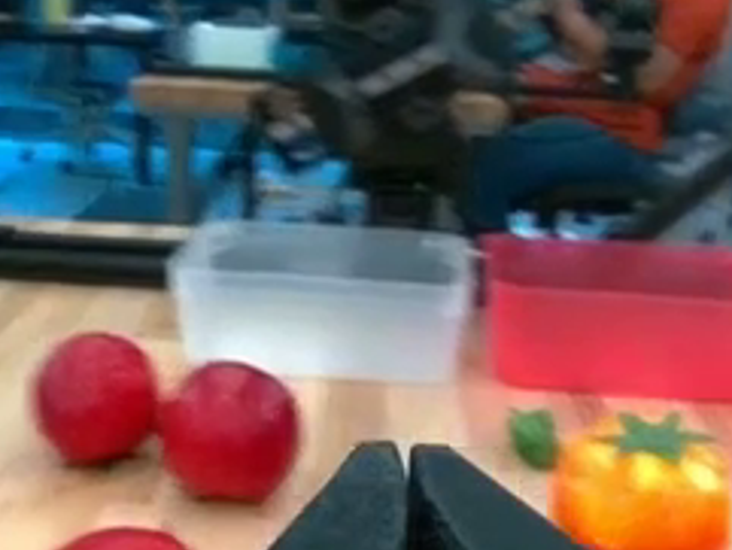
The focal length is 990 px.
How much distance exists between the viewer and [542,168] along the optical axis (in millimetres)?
2191

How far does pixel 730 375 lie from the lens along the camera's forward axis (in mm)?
601

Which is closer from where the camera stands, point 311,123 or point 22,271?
point 311,123

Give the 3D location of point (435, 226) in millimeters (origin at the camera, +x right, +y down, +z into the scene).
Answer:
(50, -34, 722)

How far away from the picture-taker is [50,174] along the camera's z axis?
4079 mm

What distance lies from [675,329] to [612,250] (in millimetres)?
113

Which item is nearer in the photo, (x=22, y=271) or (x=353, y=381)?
(x=353, y=381)

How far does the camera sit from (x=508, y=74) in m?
0.59

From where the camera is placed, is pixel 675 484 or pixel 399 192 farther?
pixel 399 192

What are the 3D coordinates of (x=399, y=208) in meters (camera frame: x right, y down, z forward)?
(0.023, -0.047, 0.707)

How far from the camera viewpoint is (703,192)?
0.75 m

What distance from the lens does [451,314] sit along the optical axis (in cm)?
59.1

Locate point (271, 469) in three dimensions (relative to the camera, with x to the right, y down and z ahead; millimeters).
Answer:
(-44, 90, 452)

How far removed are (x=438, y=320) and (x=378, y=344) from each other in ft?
0.13

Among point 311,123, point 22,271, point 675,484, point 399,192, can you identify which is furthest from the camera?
point 22,271

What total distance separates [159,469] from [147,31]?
3.54m

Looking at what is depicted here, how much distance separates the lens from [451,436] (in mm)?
544

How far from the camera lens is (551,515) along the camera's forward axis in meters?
0.43

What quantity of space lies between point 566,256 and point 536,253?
2.1 cm

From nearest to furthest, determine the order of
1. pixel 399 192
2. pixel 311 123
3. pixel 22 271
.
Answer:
pixel 311 123, pixel 399 192, pixel 22 271

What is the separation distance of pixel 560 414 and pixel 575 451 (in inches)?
6.34

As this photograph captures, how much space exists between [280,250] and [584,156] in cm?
165.8

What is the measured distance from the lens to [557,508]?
424 mm
